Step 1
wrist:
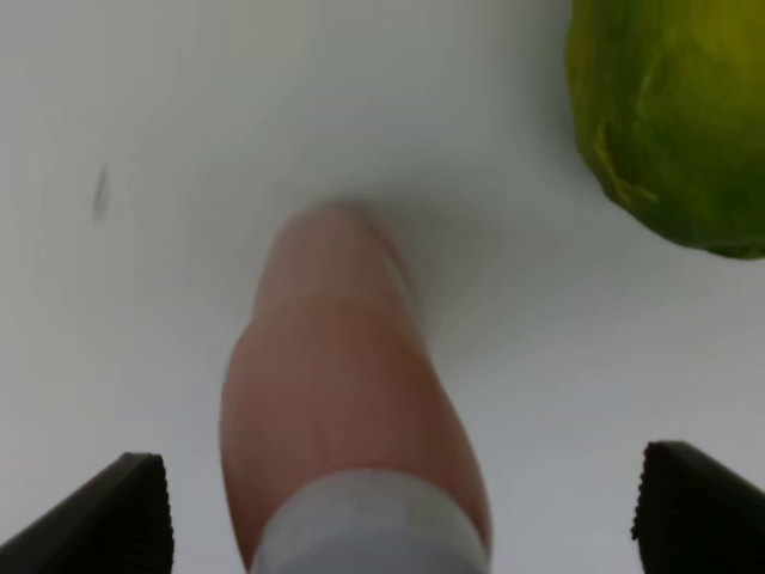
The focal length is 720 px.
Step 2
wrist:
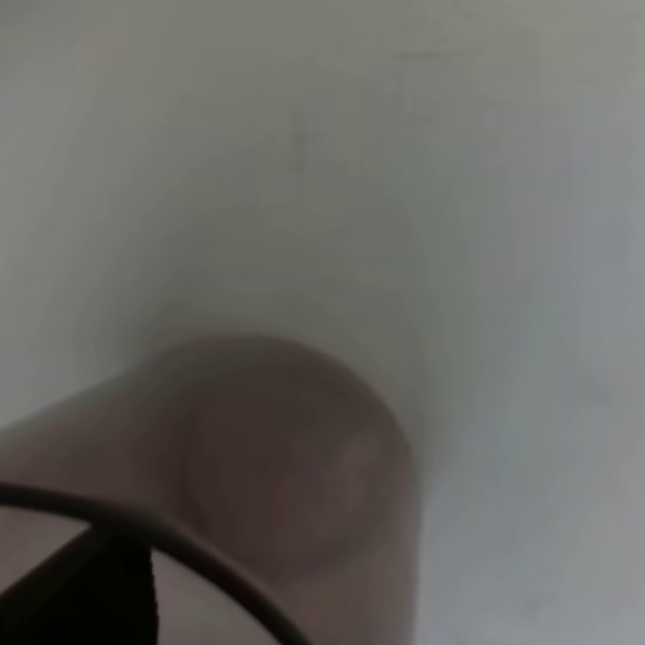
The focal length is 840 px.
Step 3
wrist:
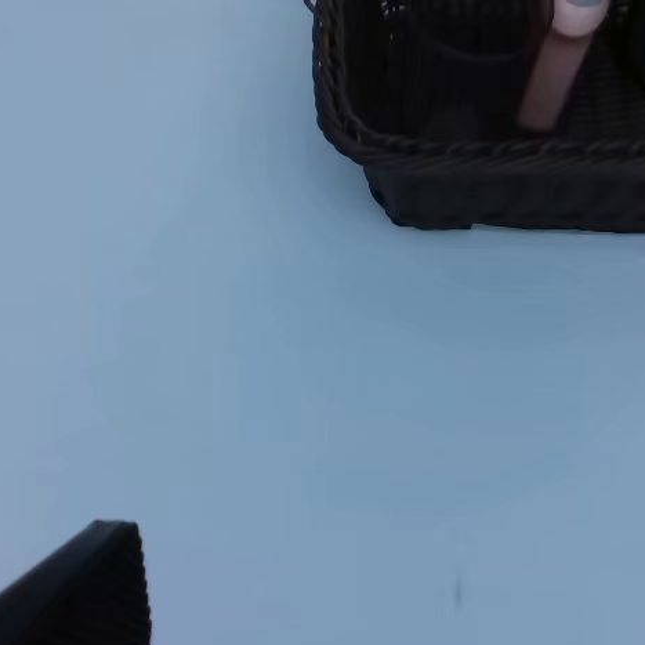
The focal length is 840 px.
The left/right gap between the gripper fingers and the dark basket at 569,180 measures 7.4 centimetres to the right.
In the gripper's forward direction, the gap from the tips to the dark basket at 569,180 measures 26.2 centimetres.
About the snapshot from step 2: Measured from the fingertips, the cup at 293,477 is 4.7 centimetres away.
